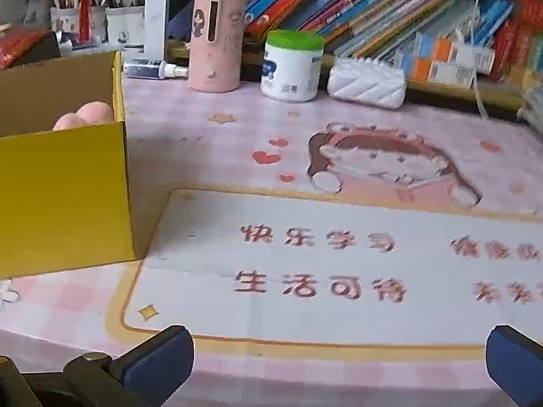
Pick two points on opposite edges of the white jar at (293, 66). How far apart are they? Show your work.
True size ≈ 8.7 cm
Edge pixels: (263, 63), (319, 70)
Size in pixels = sqrt((319 - 263)^2 + (70 - 63)^2) = 56 px
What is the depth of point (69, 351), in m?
0.26
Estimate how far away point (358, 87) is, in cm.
69.8
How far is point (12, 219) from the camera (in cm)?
26.4
